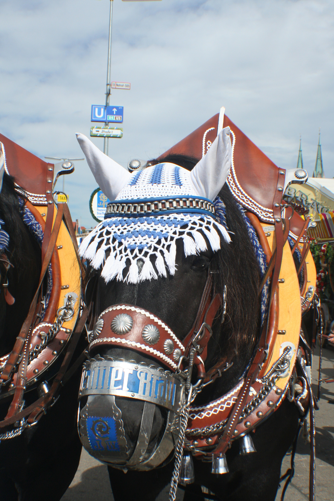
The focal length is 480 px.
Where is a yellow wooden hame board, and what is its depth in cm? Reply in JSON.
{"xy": [286, 308], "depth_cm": 144.9}
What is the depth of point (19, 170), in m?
1.828
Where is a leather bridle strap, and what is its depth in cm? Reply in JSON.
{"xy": [265, 331], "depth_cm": 140.8}
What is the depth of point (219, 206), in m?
1.351
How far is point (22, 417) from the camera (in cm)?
146.7
